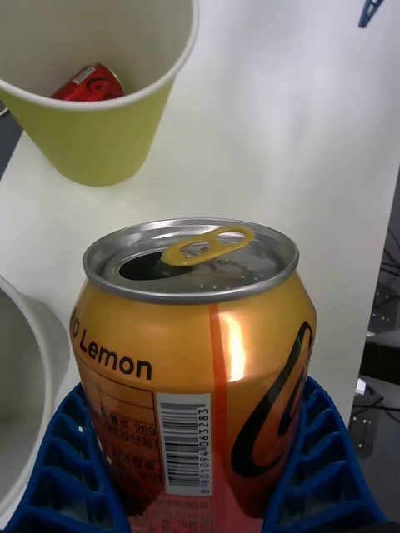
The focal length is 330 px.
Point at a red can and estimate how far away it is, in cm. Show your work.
Position in the image: (91, 84)
Endpoints: (56, 91), (117, 79)
Size in the image = sqrt((117 - 56)**2 + (91 - 79)**2) = 62 px
Real size ~ 8.1 cm
Distance = focal length * real size / size in the image = 330 * 8.1 / 62 = 43.1 cm
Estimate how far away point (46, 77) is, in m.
0.423
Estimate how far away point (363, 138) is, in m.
0.602
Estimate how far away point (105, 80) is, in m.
0.431
